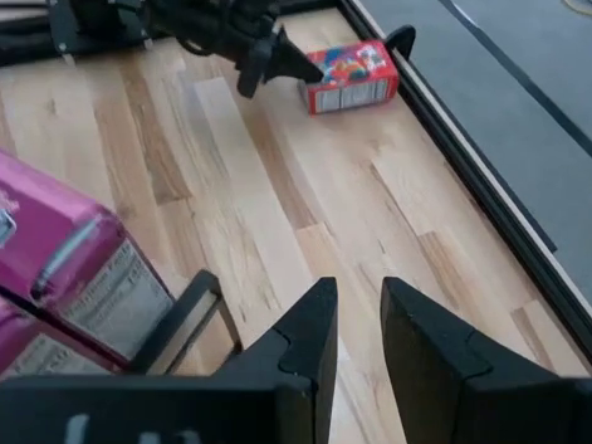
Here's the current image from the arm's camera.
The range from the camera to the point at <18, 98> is 21.6 inches.
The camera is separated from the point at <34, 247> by 5.6 inches.
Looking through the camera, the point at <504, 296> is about 16.9 inches away.
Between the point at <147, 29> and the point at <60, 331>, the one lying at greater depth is the point at <147, 29>.
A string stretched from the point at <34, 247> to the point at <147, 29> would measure 21.5 inches.
